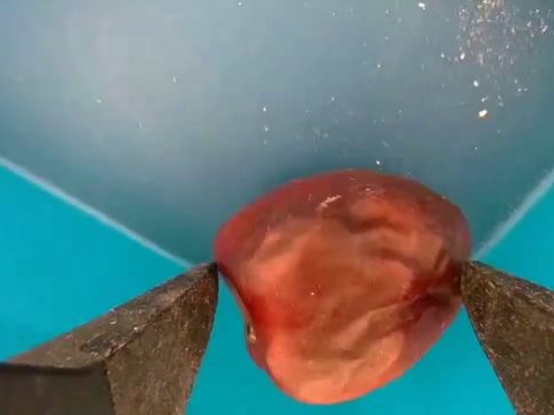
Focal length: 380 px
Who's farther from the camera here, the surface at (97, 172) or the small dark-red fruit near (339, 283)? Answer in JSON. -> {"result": "surface at (97, 172)"}
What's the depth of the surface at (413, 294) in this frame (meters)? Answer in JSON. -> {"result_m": 0.093}
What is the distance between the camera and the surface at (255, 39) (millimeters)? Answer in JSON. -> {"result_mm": 123}
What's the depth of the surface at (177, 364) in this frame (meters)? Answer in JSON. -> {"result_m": 0.079}
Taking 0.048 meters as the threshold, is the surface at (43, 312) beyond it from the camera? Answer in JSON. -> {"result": true}
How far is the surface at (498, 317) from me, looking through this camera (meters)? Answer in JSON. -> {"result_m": 0.084}
